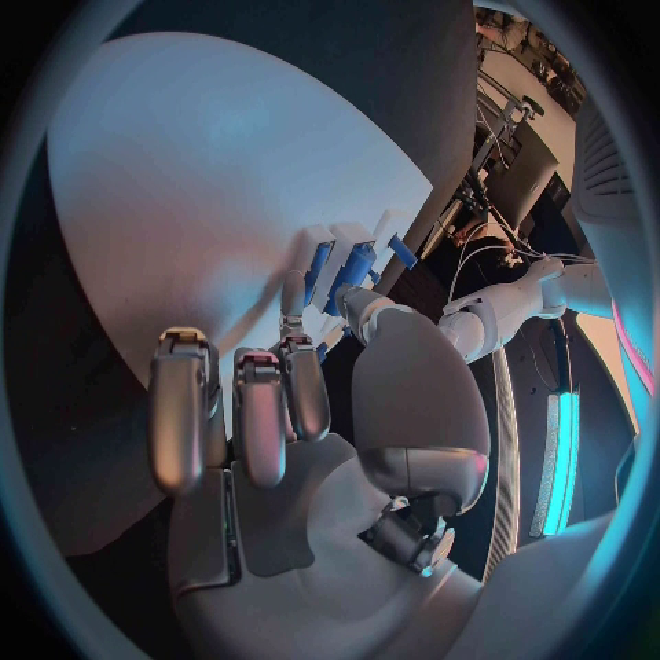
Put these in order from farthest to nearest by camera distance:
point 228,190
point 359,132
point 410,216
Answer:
point 410,216
point 359,132
point 228,190

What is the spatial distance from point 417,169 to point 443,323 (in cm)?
25.1

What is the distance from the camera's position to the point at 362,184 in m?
0.116

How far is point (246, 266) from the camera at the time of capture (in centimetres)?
9.1

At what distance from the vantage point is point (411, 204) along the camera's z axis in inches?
8.38

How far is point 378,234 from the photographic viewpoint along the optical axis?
0.607 feet

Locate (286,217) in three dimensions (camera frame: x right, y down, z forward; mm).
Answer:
(-20, -48, 90)

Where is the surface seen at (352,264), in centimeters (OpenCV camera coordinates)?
(2.1, -3.9, 13.5)

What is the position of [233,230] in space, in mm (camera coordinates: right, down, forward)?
(-40, -35, 71)

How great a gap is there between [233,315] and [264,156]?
0.249ft

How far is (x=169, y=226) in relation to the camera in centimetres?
4.8

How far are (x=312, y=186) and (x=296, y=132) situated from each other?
0.093 feet

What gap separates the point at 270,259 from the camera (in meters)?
0.102

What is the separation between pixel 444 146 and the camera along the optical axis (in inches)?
7.11

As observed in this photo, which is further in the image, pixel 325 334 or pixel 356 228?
pixel 325 334

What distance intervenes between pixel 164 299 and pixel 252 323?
7.0cm

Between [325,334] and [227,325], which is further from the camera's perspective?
[325,334]

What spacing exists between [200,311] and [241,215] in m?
0.045

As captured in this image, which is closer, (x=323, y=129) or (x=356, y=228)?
(x=323, y=129)

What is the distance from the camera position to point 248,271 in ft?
0.310

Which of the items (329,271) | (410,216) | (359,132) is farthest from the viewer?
(410,216)

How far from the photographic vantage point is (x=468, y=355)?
0.285 m

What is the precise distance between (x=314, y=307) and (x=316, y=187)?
11.9cm
